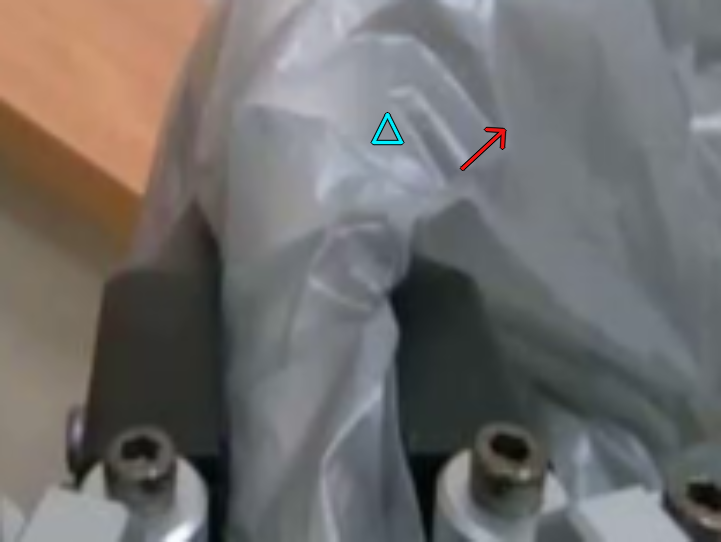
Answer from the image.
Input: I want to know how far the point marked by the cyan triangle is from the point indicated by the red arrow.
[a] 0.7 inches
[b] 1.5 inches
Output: [a] 0.7 inches
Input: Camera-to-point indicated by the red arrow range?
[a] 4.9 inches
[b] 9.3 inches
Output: [a] 4.9 inches
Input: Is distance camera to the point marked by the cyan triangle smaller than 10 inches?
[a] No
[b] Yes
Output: [b] Yes
